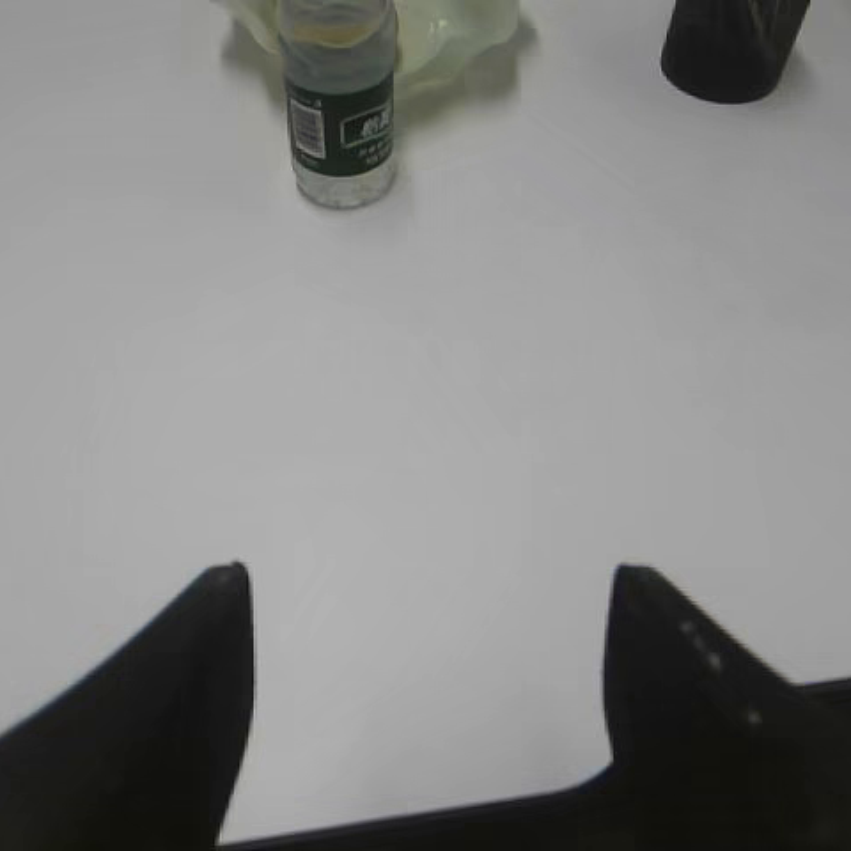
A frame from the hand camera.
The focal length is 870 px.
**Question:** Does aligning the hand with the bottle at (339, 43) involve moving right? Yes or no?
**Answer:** no

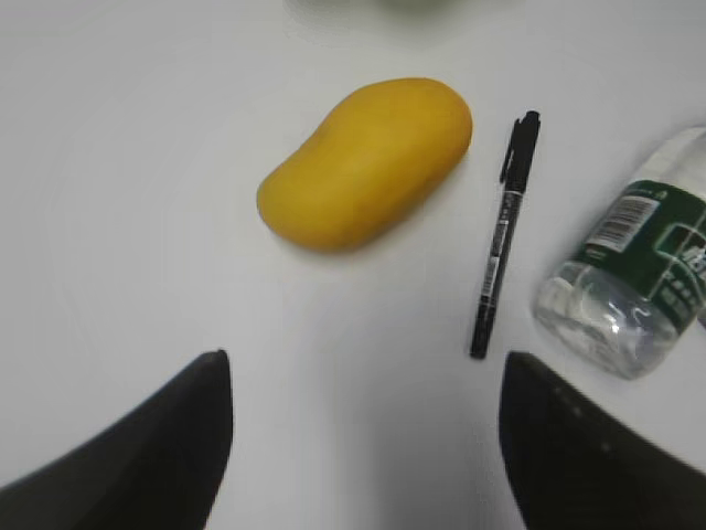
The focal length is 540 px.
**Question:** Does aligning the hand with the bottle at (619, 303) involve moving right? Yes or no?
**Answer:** yes

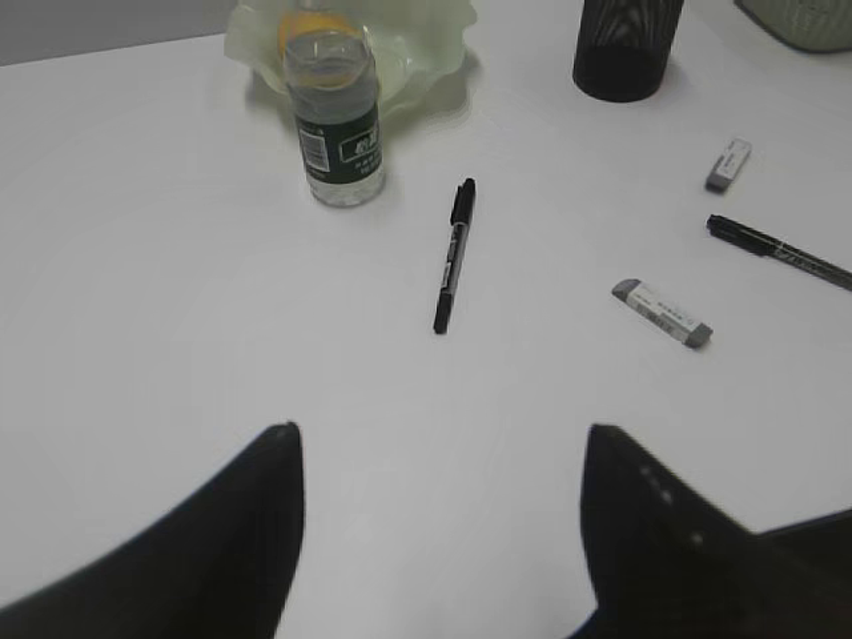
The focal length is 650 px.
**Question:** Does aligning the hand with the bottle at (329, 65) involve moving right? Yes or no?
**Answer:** no

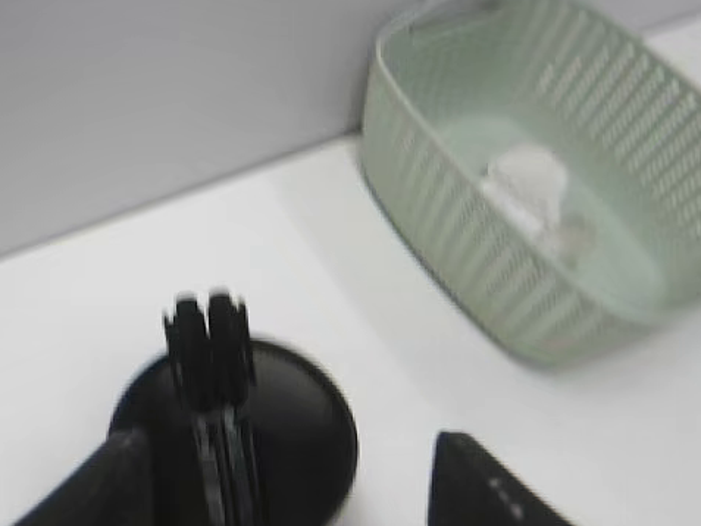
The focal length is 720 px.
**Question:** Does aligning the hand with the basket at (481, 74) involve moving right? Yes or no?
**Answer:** yes

